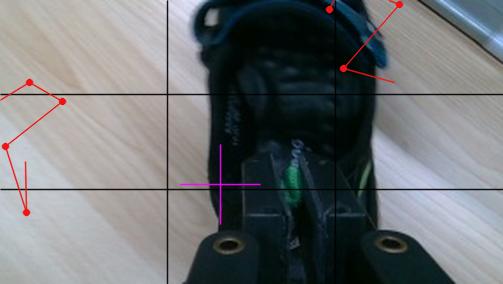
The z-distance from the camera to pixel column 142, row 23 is 8.9 inches.
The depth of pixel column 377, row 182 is 8.0 inches.
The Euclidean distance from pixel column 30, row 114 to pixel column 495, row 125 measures 10.2 inches.
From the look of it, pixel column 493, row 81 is 8.7 inches from the camera.
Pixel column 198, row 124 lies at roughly 8.3 inches from the camera.
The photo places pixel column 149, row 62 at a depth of 8.7 inches.
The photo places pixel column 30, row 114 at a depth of 8.3 inches.
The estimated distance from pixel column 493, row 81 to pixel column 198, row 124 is 6.8 inches.
